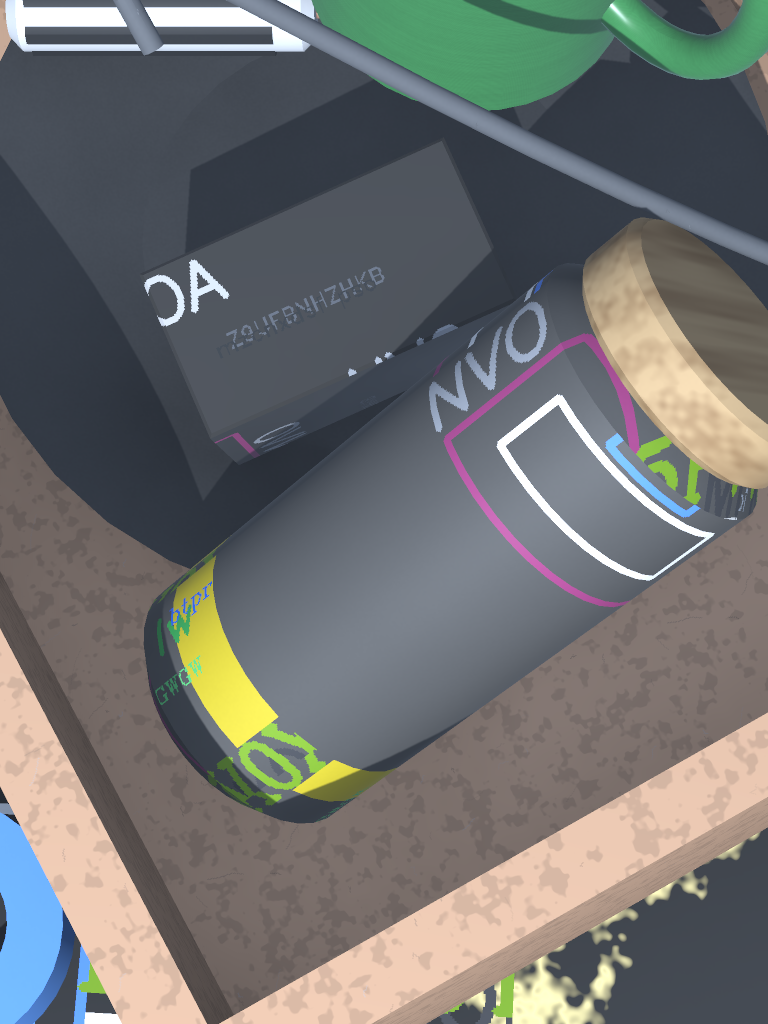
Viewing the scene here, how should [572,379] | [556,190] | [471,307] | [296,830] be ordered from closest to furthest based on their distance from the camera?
1. [572,379]
2. [471,307]
3. [296,830]
4. [556,190]

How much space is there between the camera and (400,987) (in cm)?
39.5

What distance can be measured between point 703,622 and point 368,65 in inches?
7.16

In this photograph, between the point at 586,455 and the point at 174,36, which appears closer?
the point at 586,455

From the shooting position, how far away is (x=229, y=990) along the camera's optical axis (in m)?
0.51

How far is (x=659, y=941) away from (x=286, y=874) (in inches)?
3.46

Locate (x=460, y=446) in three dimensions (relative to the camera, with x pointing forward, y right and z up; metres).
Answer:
(0.425, 0.015, 0.013)

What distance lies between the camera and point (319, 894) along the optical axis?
0.52 metres

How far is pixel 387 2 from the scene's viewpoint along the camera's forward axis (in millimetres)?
490

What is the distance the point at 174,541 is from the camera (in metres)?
0.52

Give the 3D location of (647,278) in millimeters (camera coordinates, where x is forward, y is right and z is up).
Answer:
(410, 49, 43)

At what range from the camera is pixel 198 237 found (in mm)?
556

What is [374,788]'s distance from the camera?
522 mm

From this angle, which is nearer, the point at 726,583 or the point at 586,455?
the point at 586,455

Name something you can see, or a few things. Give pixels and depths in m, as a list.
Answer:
- jar [471,527]: 0.425 m

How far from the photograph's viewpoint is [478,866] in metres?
0.52

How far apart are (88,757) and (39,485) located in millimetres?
89

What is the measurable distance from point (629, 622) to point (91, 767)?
0.14m
